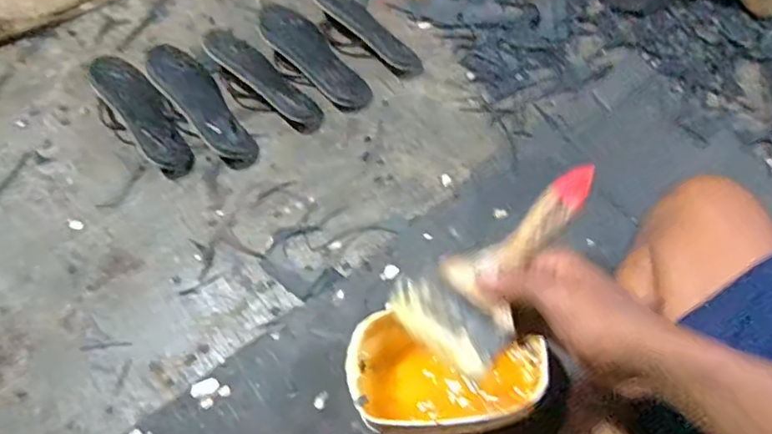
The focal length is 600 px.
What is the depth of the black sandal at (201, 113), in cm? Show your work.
Edges: (154, 46), (254, 162)
Physical span across the view ≈ 22.8 cm
Apparent span = sqrt((254 - 154)^2 + (162 - 46)^2) = 153 px
Depth = focal length * physical span / apparent span = 600 * 22.8 / 153 = 89.4 cm
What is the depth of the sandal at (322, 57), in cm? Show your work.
Edges: (261, 6), (368, 104)
Physical span across the view ≈ 22.7 cm
Apparent span = sqrt((368 - 261)^2 + (104 - 6)^2) = 145 px
Depth = focal length * physical span / apparent span = 600 * 22.7 / 145 = 93.9 cm
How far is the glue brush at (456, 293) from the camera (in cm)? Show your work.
Edges: (593, 164), (436, 356)
Physical span across the view ≈ 16.9 cm
Apparent span = sqrt((593 - 436)^2 + (356 - 164)^2) = 248 px
Depth = focal length * physical span / apparent span = 600 * 16.9 / 248 = 40.9 cm
